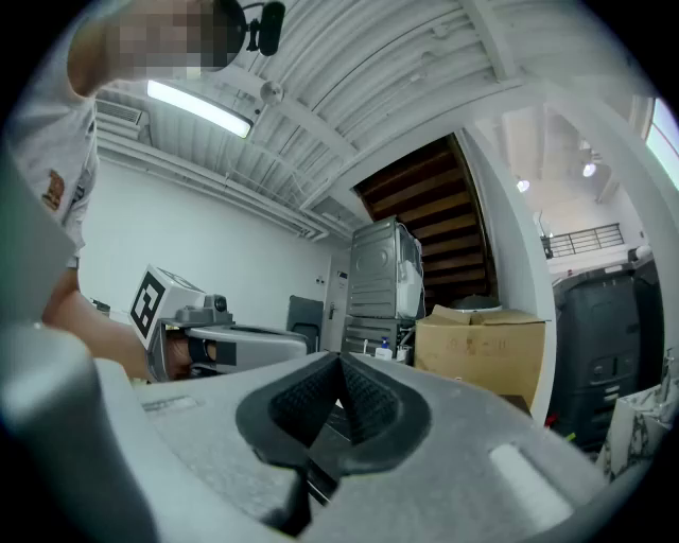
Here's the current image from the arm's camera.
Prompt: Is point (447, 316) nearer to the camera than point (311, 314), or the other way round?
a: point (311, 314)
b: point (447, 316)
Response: b: point (447, 316)

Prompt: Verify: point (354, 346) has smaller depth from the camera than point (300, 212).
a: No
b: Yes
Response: b: Yes

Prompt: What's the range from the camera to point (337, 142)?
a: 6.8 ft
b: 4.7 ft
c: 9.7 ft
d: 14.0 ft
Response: b: 4.7 ft

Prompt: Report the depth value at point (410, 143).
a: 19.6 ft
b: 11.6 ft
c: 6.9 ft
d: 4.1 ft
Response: d: 4.1 ft

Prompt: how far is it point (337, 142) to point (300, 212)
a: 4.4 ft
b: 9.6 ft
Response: a: 4.4 ft

